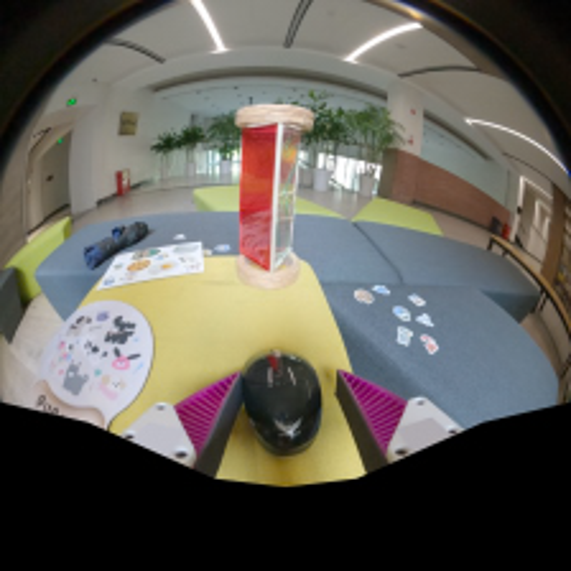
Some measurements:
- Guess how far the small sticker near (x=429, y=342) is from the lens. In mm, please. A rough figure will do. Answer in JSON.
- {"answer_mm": 312}
